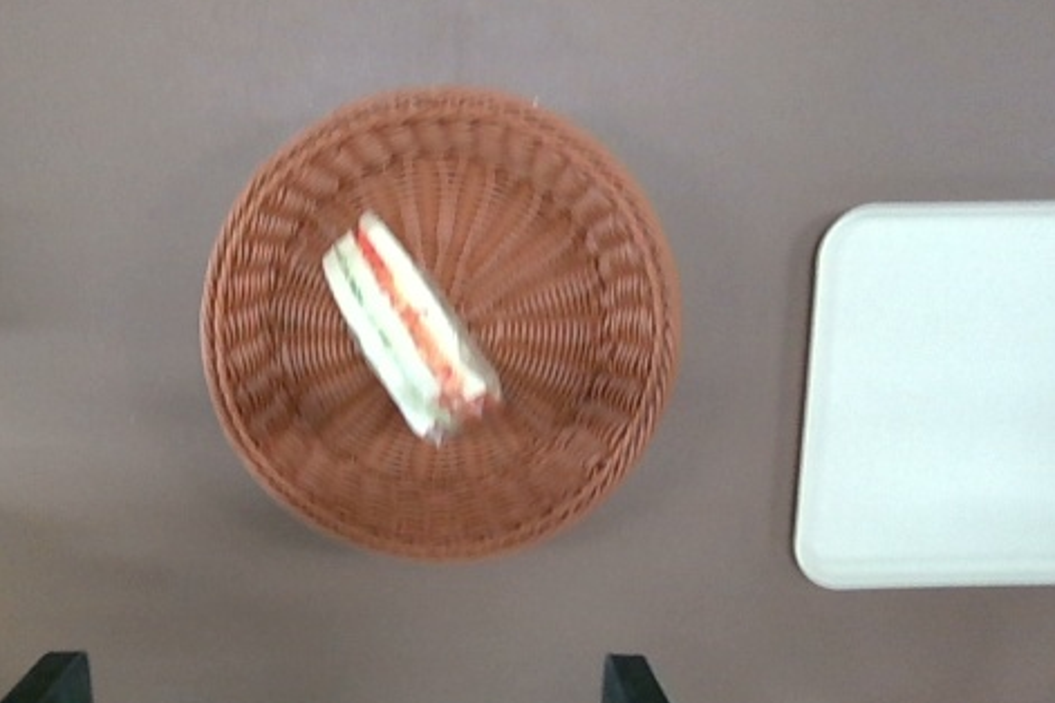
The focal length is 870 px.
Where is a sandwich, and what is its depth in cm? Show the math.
Location: (408, 325)
Opposite edges: (363, 356), (442, 300)
Size in pixels = sqrt((442 - 363)^2 + (356 - 300)^2) = 97 px
True size: about 5.5 cm
Distance = focal length * true size / size in pixels = 870 * 5.5 / 97 = 49.3 cm
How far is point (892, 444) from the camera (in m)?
0.60
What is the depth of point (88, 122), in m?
0.56
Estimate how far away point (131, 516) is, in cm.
61.9
